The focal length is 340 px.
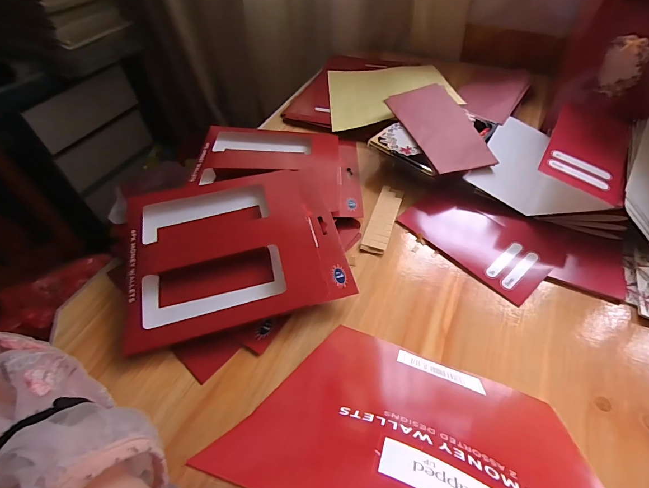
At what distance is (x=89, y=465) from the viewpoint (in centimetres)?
12.9

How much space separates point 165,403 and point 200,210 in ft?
0.694

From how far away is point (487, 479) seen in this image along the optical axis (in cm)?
15.6

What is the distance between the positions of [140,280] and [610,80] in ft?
2.075

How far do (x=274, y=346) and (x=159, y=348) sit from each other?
0.112 metres

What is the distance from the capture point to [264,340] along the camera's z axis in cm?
34.6

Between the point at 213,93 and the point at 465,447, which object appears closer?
the point at 465,447

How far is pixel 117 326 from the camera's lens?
353mm

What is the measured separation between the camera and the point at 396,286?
38.1 centimetres

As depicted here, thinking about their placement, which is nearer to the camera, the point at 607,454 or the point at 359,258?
the point at 607,454

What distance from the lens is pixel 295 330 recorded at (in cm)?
35.3

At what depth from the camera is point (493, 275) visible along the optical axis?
385mm

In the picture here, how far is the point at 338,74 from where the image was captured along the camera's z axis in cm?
67.4

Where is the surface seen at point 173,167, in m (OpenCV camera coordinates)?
(-0.442, -0.222, 1.003)

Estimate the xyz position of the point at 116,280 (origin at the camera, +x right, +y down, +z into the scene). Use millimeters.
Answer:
(-230, 41, 382)

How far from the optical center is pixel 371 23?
0.743 metres

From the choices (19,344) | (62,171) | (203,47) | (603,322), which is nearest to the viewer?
(19,344)

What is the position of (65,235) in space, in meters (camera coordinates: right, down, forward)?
(-0.589, -0.019, 0.782)

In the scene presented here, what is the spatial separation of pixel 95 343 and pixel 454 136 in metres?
0.496

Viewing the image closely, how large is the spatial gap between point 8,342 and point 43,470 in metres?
0.107

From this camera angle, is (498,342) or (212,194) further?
(212,194)

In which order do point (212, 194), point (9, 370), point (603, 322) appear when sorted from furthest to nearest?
point (212, 194) > point (603, 322) > point (9, 370)

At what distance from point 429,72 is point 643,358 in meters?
0.543
